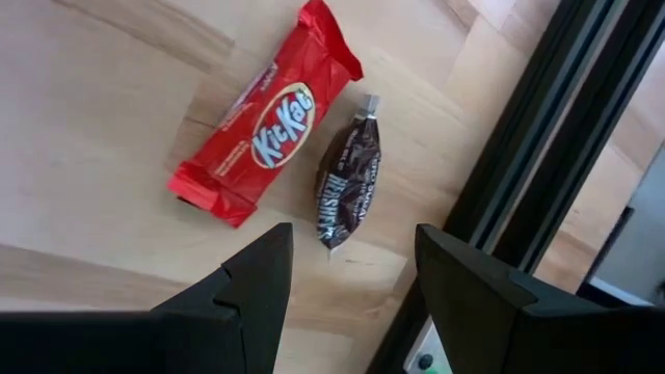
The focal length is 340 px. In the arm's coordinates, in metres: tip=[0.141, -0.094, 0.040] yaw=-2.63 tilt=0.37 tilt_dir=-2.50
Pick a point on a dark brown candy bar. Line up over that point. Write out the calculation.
Dark brown candy bar: pixel (347, 172)
Going straight down, the gripper lands at: (313, 193)
Offset right in the picture ≈ 0.015 m
Offset up in the picture ≈ 0.010 m
Picture right, in the arm's axes = (cos(yaw), sin(yaw)) = (cos(-2.63), sin(-2.63)) = (-0.872, -0.490)
Picture up, in the arm's axes = (-sin(yaw), cos(yaw)) = (0.490, -0.872)
Move = offset right * picture right + offset up * picture up = 0.015 * (-0.872, -0.490) + 0.010 * (0.490, -0.872) = (-0.008, -0.016) m
New position = tip + move = (0.141, -0.094) + (-0.008, -0.016) = (0.133, -0.110) m
Length of the move = sqrt((-0.008)^2 + (-0.016)^2) = 0.018 m
Lined up before moving (within 0.02 m)? 0.018 < 0.02, so yes
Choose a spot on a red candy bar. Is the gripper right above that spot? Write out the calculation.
Red candy bar: pixel (222, 180)
Going straight down, the gripper lands at: (313, 193)
Offset right in the picture ≈ -0.038 m
Offset up in the picture ≈ 0.011 m
Picture right, in the arm's axes = (cos(yaw), sin(yaw)) = (cos(-2.63), sin(-2.63)) = (-0.872, -0.490)
Picture up, in the arm's axes = (-sin(yaw), cos(yaw)) = (0.490, -0.872)
Move = offset right * picture right + offset up * picture up = -0.038 * (-0.872, -0.490) + 0.011 * (0.490, -0.872) = (0.039, 0.009) m
New position = tip + move = (0.141, -0.094) + (0.039, 0.009) = (0.180, -0.085) m
Length of the move = sqrt(0.039^2 + 0.009^2) = 0.040 m
Lined up (within 0.02 m)? 0.040 >= 0.02, so no
